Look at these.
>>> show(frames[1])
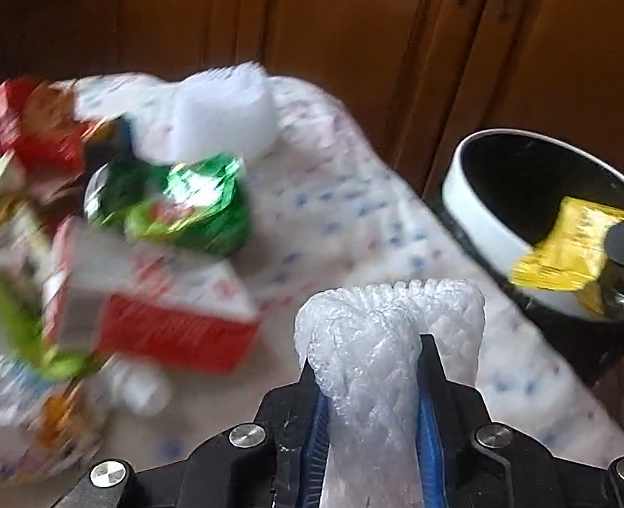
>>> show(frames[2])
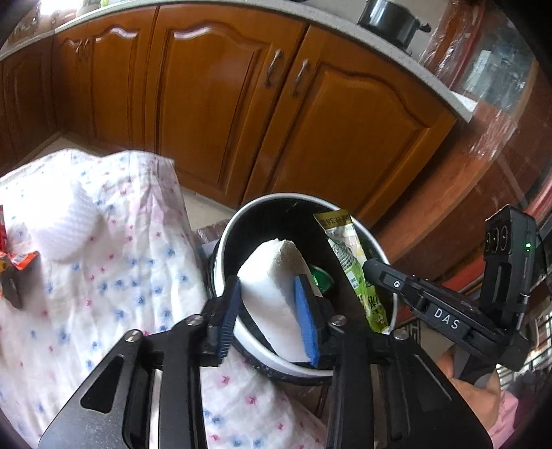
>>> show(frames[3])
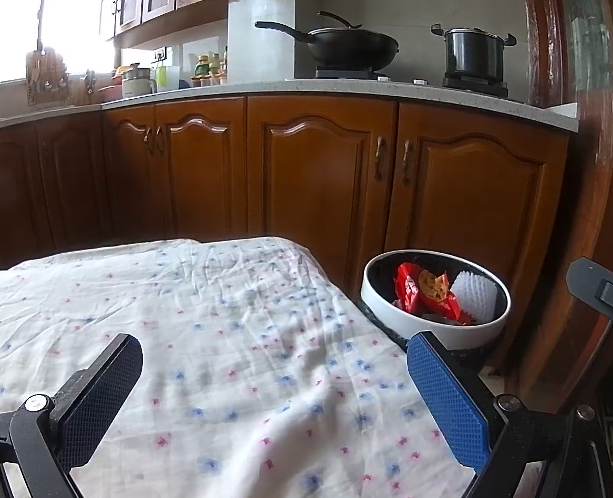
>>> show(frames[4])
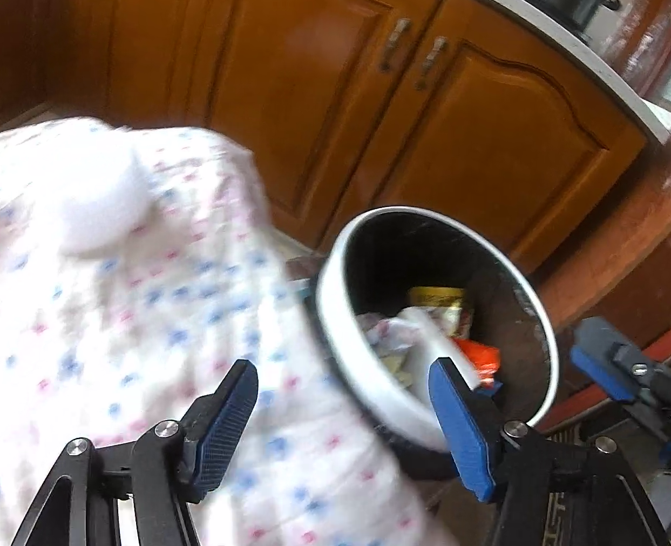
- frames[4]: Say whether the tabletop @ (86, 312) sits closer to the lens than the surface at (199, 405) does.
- no
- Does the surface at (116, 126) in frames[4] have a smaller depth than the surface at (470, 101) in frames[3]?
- no
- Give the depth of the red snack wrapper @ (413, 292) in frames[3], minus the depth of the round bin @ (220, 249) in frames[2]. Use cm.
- 16 centimeters
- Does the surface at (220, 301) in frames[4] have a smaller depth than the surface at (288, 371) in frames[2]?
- no
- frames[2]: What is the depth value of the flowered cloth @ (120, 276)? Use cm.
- 15 centimeters
